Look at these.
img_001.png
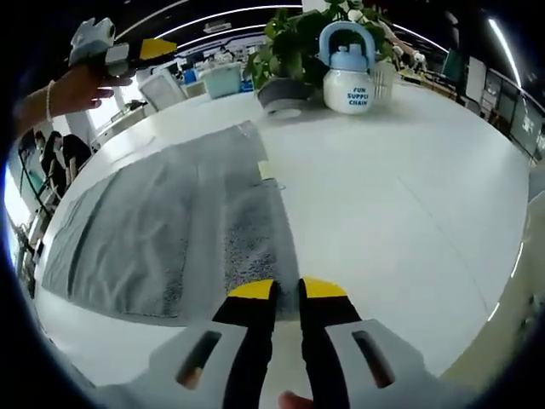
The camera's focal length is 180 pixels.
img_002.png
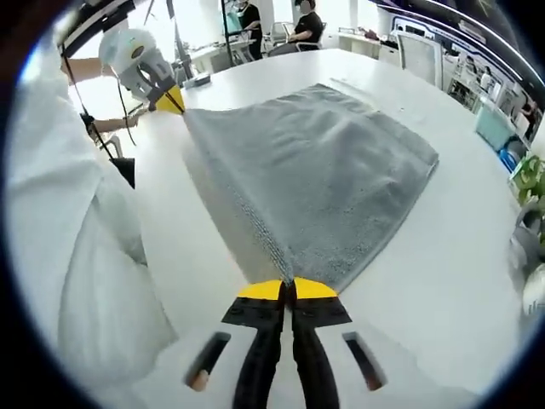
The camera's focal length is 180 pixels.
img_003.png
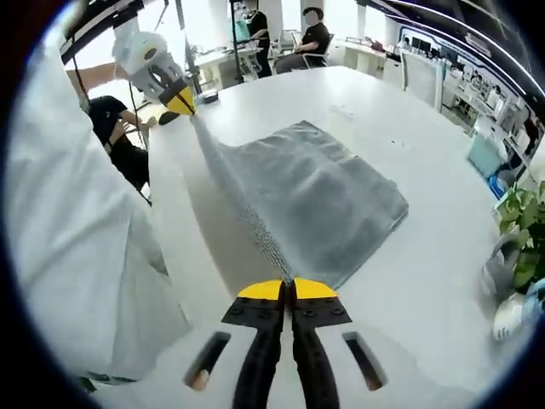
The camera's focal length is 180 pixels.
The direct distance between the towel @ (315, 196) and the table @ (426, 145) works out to 0.431 metres.
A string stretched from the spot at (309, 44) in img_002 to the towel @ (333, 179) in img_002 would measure 2.296 metres.
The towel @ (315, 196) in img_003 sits 0.304 metres from the camera.
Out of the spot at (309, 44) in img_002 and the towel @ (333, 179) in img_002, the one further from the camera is the spot at (309, 44) in img_002.
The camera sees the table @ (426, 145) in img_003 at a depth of 0.404 metres.
